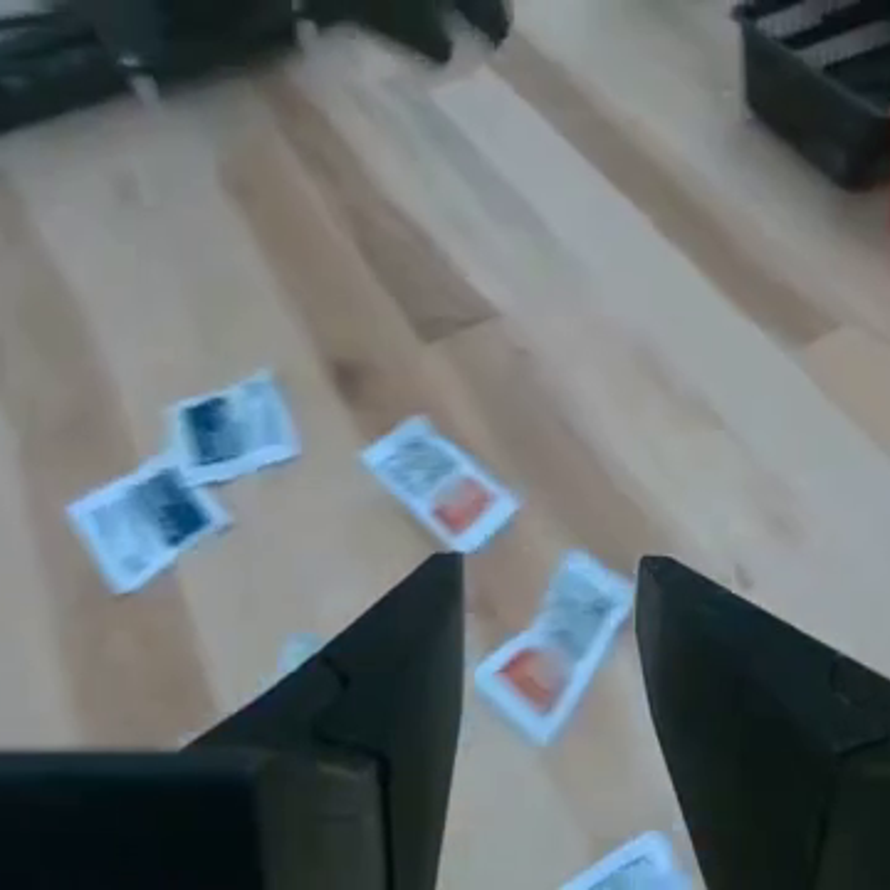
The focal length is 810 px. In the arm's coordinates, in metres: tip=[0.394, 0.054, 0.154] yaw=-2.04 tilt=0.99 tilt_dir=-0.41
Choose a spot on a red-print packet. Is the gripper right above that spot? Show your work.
Red-print packet: pixel (552, 641)
Where the gripper would land: (559, 826)
Offset right in the picture ≈ 0.001 m
Offset up in the picture ≈ 0.059 m
Picture right, in the arm's axes = (cos(yaw), sin(yaw)) = (cos(-2.04), sin(-2.04)) = (-0.452, -0.892)
Picture up, in the arm's axes = (-sin(yaw), cos(yaw)) = (0.892, -0.452)
Move = offset right · picture right + offset up · picture up = 0.001 · (-0.452, -0.892) + 0.059 · (0.892, -0.452) = (0.052, -0.028) m
New position = tip + move = (0.394, 0.054) + (0.052, -0.028) = (0.446, 0.026) m
Distance to move = √(0.052² + (-0.028)²) = 0.059 m
Lined up (within 0.02 m)? 0.059 ≥ 0.02, so no
